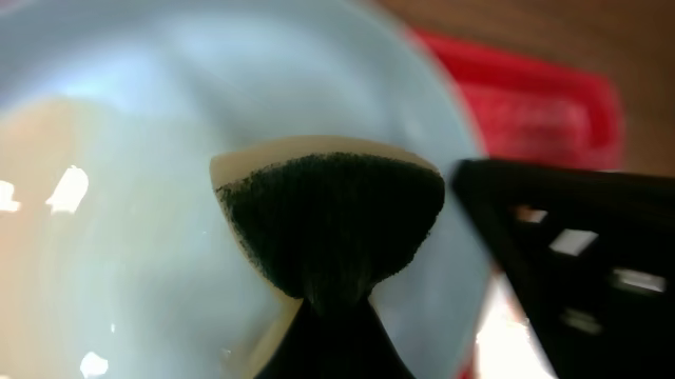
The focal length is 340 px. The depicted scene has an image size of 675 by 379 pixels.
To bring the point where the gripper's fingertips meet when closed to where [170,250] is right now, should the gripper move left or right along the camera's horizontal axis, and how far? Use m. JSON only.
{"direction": "left", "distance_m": 0.048}

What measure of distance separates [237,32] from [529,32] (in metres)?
0.171

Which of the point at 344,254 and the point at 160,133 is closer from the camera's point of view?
the point at 344,254

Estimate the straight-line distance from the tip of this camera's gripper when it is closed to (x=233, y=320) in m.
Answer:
0.036

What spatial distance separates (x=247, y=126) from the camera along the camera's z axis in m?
0.109

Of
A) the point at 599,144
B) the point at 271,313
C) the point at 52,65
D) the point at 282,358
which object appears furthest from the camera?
the point at 599,144

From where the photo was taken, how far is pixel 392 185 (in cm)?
7.6

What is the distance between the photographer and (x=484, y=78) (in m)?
0.173

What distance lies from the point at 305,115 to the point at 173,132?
4.2 cm

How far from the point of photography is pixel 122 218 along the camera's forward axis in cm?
9.4

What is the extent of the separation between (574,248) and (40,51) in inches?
6.22

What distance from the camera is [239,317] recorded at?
0.360ft

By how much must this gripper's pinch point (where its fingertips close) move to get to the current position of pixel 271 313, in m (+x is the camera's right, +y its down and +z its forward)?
(-0.022, 0.008, 0.020)

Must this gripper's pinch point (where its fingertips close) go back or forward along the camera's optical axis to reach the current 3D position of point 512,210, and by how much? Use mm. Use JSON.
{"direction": "forward", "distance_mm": 21}

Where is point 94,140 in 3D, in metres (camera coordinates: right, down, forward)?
(-0.064, -0.013, 0.089)

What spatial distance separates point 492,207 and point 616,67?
223 millimetres

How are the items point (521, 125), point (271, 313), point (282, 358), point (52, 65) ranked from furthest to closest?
point (521, 125) > point (271, 313) > point (52, 65) > point (282, 358)

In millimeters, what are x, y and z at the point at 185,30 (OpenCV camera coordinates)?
(-42, -44, 94)

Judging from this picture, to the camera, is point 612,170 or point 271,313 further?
point 612,170

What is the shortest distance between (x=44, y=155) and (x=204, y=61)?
0.155ft

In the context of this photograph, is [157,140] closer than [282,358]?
No

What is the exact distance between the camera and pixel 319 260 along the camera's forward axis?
7.5cm

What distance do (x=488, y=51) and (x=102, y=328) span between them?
188 millimetres

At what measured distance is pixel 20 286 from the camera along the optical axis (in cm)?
8.8

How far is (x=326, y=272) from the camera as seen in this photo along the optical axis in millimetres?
75

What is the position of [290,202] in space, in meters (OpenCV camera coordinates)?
(-0.010, 0.003, 0.072)

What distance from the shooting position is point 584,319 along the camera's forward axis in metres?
0.100
